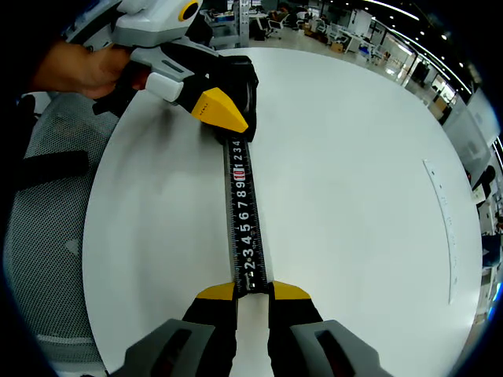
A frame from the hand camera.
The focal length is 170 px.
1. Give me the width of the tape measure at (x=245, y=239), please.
Just about 2.2 centimetres.
